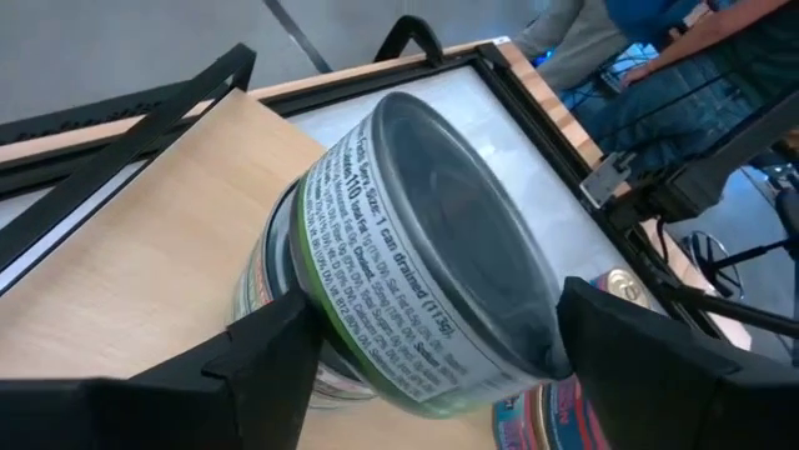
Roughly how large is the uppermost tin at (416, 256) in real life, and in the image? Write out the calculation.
Actual size ≈ 7.4 cm
Endpoints: (337, 144), (511, 392)
Size in pixels = sqrt((511 - 337)^2 + (392 - 144)^2) = 303 px
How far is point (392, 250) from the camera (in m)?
0.085
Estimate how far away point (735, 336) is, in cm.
72.1
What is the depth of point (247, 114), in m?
0.252
